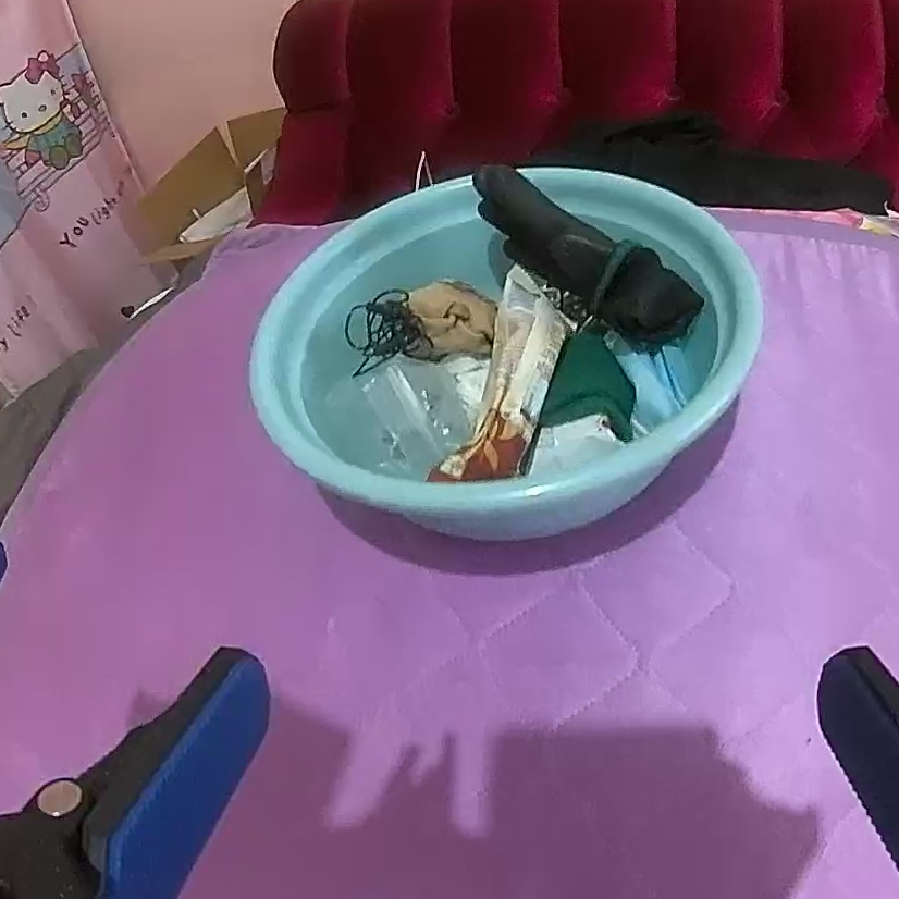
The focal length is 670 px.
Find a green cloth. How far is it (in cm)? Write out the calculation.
Position in the image: (588, 385)
Edge pixels: (553, 375), (634, 391)
Apparent size = sqrt((634 - 553)^2 + (391 - 375)^2) = 83 px
Real size ≈ 4.4 cm
Depth = focal length * real size / apparent size = 670 * 4.4 / 83 = 35.5 cm
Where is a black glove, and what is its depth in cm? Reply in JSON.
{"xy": [624, 282], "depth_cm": 34.4}
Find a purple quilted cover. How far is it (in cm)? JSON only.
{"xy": [545, 847], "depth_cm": 25.4}
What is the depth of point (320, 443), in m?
0.309
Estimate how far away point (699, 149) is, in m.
0.854
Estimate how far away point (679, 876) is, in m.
0.237
